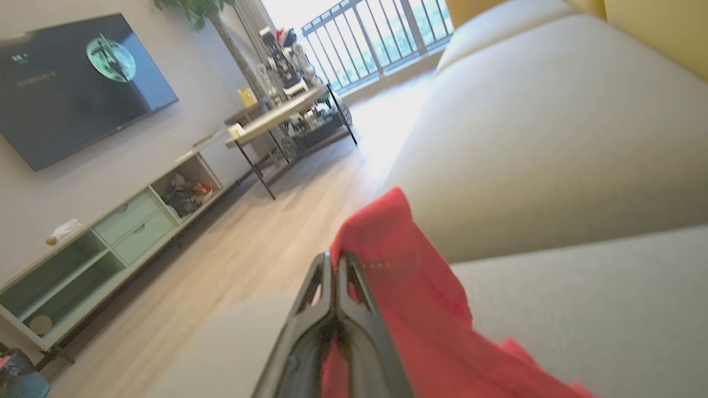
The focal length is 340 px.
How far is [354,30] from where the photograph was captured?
2.962 meters

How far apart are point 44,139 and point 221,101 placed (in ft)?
4.145

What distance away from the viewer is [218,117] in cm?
261.3

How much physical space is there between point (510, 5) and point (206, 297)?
6.632 ft

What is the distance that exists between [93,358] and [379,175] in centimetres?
158.3

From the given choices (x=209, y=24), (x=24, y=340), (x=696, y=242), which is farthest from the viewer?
(x=209, y=24)

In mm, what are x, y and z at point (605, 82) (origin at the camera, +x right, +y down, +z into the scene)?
(459, -214, 641)

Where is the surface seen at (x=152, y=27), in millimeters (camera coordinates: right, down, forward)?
(-1456, -1248, 2335)

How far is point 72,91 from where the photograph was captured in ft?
5.940

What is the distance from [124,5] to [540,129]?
9.092 ft

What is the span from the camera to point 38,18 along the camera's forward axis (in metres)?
1.776

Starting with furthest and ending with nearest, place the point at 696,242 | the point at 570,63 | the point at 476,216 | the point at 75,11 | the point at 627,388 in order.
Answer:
1. the point at 75,11
2. the point at 570,63
3. the point at 476,216
4. the point at 696,242
5. the point at 627,388

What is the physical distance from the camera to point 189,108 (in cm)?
244.1

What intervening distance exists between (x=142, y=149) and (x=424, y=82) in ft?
6.652

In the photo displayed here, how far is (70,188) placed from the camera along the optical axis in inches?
69.03

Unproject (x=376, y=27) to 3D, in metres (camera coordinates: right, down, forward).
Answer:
(0.193, -1.457, 2.897)

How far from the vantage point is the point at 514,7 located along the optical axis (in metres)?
1.667

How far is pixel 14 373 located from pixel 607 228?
2.016 meters

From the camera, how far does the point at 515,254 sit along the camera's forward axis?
51.0 centimetres

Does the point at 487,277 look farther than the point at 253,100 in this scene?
No

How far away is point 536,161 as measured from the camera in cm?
53.5

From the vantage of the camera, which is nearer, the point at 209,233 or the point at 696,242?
the point at 696,242
